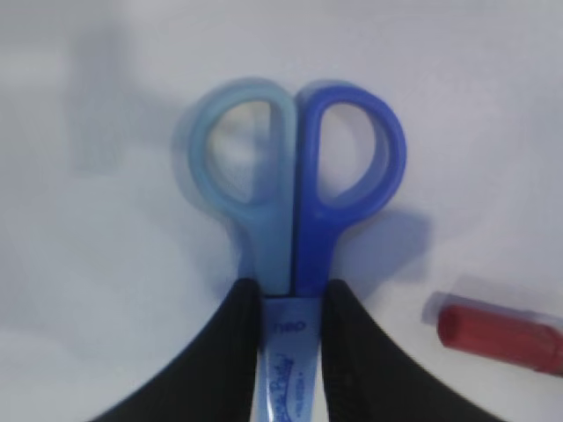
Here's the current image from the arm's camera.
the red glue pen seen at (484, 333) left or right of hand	Right
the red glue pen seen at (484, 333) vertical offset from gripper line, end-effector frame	0.5 centimeters down
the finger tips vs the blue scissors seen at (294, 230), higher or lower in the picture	Lower
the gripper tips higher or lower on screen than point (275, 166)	Lower
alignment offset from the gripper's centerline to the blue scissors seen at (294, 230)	0.1 centimeters right, 2.5 centimeters up
